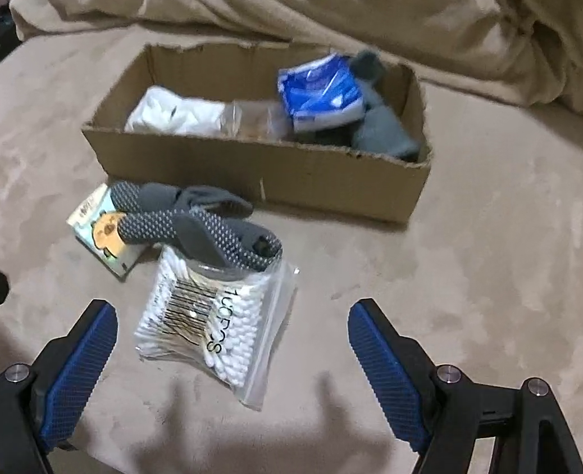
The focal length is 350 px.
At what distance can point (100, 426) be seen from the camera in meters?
0.18

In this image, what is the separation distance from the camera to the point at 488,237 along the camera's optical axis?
255 mm

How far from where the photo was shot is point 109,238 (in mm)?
216

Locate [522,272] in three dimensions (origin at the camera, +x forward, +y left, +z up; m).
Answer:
(0.238, -0.191, -0.033)

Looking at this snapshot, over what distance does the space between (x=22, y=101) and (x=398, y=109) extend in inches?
18.62

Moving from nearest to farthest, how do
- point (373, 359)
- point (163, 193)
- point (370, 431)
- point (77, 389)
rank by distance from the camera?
1. point (77, 389)
2. point (373, 359)
3. point (370, 431)
4. point (163, 193)

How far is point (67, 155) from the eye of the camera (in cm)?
28.7

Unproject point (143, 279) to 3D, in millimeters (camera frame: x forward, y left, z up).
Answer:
(229, 104, -32)

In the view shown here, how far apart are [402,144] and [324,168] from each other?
0.07 metres

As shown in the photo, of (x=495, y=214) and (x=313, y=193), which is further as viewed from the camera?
(x=495, y=214)

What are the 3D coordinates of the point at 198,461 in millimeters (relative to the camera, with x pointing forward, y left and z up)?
(179, 51, -143)

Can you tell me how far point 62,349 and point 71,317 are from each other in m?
0.17

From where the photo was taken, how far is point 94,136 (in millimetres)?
221

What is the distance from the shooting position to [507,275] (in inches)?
9.34

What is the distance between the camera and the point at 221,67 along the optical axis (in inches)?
11.34

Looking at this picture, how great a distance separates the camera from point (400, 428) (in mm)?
78

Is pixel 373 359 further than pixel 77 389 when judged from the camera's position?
Yes

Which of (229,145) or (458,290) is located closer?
(229,145)

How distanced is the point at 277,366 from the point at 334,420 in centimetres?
5.1

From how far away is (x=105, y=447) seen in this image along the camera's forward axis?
0.18 meters

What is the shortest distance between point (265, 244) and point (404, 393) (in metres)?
0.15

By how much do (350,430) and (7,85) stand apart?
0.63m

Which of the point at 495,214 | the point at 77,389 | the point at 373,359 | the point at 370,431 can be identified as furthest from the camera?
the point at 495,214
